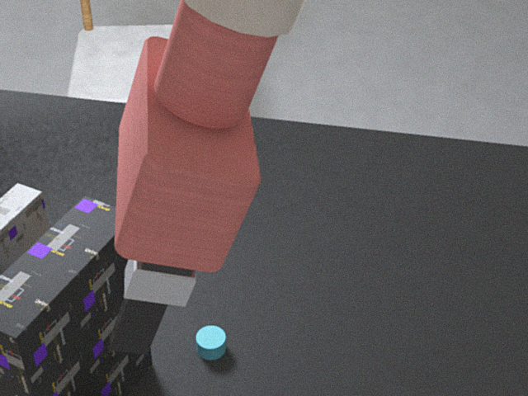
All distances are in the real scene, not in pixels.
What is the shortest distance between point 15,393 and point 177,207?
0.399m

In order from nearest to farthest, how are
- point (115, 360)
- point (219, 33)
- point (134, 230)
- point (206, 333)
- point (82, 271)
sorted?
point (219, 33) < point (134, 230) < point (82, 271) < point (115, 360) < point (206, 333)

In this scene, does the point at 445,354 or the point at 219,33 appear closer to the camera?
the point at 219,33

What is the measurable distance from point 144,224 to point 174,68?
6.8cm

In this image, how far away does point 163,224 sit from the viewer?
33.3 centimetres

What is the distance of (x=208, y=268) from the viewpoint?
354 mm

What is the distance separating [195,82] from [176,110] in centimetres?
1.8

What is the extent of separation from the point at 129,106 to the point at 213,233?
0.093 m

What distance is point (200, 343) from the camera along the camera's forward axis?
2.756ft

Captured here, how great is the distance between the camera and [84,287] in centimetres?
65.7

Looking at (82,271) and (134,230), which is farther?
(82,271)

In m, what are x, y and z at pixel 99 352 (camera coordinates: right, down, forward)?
(-0.154, 0.145, 0.719)

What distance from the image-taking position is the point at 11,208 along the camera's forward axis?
2.921 feet

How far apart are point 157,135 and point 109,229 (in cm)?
37.2

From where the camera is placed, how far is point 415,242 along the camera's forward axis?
1000 millimetres

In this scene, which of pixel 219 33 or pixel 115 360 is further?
pixel 115 360

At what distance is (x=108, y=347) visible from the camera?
0.733 metres

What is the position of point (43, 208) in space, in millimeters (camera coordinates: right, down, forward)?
(-267, 12, 927)

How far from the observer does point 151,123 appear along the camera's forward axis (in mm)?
331

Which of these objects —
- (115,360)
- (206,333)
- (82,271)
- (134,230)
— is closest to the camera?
(134,230)

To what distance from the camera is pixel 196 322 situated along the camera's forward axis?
2.917 feet

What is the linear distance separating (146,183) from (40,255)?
371 millimetres

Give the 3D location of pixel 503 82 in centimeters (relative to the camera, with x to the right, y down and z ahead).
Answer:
(94.6, -45.4, 302.7)
